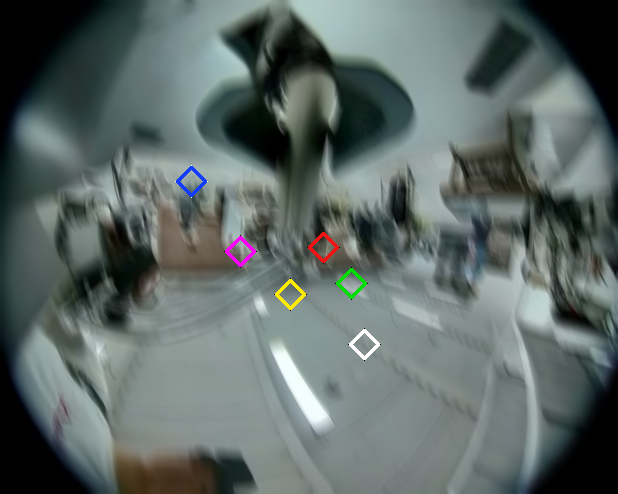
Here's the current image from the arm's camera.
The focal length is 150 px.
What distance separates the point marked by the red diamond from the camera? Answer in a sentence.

The range from the camera to the point marked by the red diamond is 507 cm.

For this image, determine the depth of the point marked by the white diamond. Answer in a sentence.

The camera's distance to the point marked by the white diamond comes out to 236 cm.

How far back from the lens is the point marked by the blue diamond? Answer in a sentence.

The point marked by the blue diamond appears at a camera distance of 253 cm.

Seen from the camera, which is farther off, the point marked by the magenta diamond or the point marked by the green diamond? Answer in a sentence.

As for the point marked by the magenta diamond and the point marked by the green diamond, the farther away is the point marked by the green diamond.

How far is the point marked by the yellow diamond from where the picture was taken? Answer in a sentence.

From where the picture was taken, the point marked by the yellow diamond is about 448 cm away.

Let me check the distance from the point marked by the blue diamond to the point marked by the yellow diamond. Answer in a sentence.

The direct distance between the point marked by the blue diamond and the point marked by the yellow diamond works out to 406 cm.

